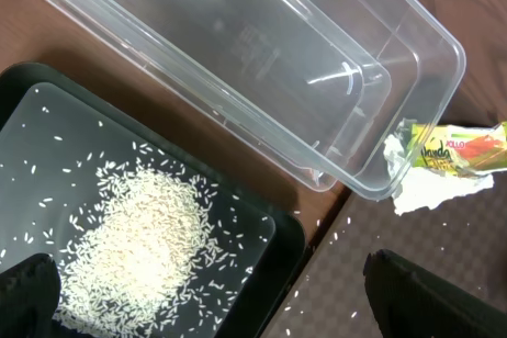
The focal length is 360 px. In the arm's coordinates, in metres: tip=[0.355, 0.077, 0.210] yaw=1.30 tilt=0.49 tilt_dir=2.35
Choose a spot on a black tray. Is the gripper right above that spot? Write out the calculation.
Black tray: at (38, 106)
Going straight down, the gripper lands at: (141, 176)
Offset right in the picture ≈ -0.080 m
Offset up in the picture ≈ 0.057 m
Picture right, in the arm's axes = (cos(yaw), sin(yaw)) = (cos(1.30), sin(1.30)) = (0.267, 0.964)
Picture up, in the arm's axes = (-sin(yaw), cos(yaw)) = (-0.964, 0.267)
Move = offset right × picture right + offset up × picture up = -0.080 × (0.267, 0.964) + 0.057 × (-0.964, 0.267) = (-0.076, -0.062) m
Goal = tip + move = (0.355, 0.077) + (-0.076, -0.062) = (0.279, 0.015) m
Length of the move = √((-0.076)² + (-0.062)²) = 0.098 m
Lined up (within 0.02 m)? 0.098 ≥ 0.02, so no
